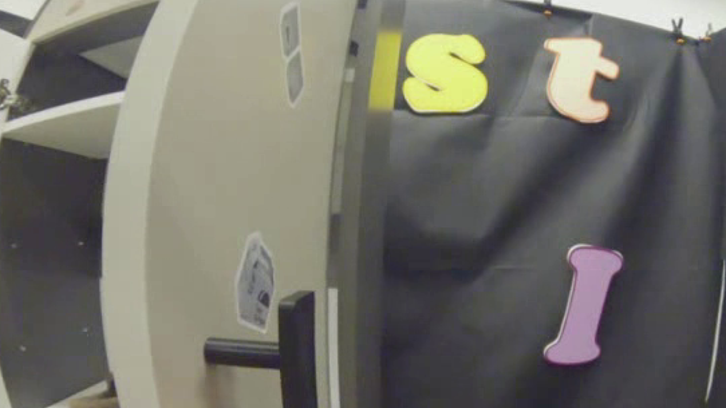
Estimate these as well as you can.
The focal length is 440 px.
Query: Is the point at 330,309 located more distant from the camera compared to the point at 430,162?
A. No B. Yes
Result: A
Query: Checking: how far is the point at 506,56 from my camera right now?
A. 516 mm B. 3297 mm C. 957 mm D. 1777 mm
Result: C
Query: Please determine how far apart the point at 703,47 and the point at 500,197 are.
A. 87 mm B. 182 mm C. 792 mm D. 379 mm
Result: C
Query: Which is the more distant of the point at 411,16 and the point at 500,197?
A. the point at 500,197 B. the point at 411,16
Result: B
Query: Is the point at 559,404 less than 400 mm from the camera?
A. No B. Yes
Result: A
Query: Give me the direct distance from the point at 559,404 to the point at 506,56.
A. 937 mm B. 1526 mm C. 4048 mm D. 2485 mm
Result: A
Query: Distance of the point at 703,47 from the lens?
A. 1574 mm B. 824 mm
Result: B
